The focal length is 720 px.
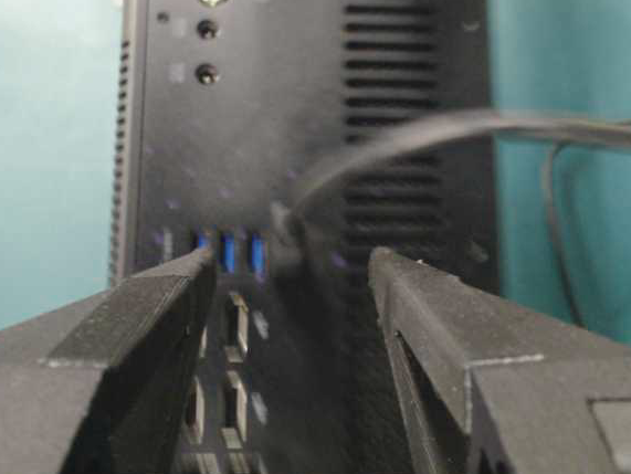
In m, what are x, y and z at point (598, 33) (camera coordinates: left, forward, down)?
(-0.171, 0.441, -0.123)

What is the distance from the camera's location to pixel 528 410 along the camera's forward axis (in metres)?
0.080

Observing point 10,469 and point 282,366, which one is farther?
point 282,366

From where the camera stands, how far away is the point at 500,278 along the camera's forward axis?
0.222 m

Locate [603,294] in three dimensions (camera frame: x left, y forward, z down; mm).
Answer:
(-163, 408, 32)

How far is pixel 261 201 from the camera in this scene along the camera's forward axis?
0.220m

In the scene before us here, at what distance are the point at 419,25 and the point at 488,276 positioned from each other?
0.083m

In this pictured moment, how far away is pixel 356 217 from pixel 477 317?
0.119 metres

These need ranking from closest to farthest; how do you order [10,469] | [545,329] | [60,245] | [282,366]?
[10,469] < [545,329] < [282,366] < [60,245]

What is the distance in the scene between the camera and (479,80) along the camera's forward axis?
234 millimetres

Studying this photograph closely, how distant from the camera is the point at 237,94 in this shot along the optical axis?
0.222 metres

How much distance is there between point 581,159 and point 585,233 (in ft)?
0.145

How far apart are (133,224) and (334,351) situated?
71mm

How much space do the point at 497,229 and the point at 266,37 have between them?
0.308ft

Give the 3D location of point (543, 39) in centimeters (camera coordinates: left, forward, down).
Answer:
(-13.7, 43.9, -11.9)

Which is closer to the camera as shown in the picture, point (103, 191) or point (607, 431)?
point (607, 431)

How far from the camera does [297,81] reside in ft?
0.740

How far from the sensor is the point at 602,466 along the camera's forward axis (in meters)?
0.073

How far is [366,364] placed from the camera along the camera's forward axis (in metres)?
0.215

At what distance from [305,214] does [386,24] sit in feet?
0.219

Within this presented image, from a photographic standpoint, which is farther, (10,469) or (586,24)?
(586,24)

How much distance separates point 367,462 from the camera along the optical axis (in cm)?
20.8

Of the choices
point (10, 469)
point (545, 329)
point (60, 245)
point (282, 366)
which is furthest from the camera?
point (60, 245)
